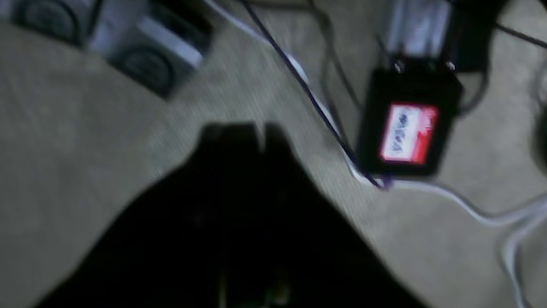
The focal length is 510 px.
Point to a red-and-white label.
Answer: [408, 132]
